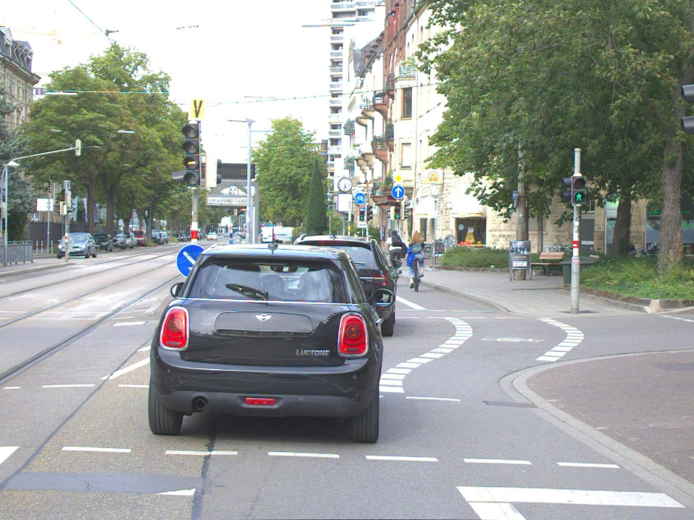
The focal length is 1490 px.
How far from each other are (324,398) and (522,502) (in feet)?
6.15

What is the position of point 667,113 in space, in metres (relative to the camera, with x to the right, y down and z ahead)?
(7.30, -3.32, 33.80)

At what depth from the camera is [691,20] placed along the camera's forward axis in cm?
3180

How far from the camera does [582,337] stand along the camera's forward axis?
22673 mm

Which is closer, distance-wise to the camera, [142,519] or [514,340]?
[142,519]

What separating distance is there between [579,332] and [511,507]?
15.4m

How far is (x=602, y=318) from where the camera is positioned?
2712 centimetres

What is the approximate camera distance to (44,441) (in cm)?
1056

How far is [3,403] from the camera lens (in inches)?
507

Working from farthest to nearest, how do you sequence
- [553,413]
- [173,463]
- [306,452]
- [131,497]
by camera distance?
[553,413] → [306,452] → [173,463] → [131,497]

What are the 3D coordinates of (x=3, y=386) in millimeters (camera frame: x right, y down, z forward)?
(-3322, 1219, 14412)

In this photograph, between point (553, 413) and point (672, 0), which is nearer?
point (553, 413)

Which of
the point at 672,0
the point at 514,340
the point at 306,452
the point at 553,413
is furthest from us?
the point at 672,0

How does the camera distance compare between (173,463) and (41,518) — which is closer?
(41,518)

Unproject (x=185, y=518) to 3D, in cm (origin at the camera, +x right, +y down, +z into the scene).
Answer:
(-87, 138, 804)

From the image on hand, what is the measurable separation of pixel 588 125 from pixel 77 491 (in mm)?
30120

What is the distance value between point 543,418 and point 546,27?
64.7 feet

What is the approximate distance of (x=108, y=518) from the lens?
7.86 metres

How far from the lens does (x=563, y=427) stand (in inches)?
498

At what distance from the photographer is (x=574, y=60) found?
32351mm

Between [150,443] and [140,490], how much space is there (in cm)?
188

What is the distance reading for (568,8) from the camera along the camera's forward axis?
32846mm

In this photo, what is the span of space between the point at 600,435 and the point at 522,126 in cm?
3048
